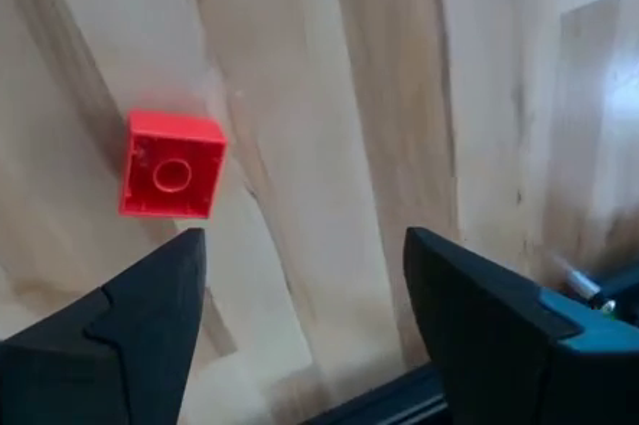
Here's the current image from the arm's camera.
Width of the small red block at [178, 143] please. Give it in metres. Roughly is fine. 0.03 m
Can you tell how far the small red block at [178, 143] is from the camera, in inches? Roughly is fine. 6 in
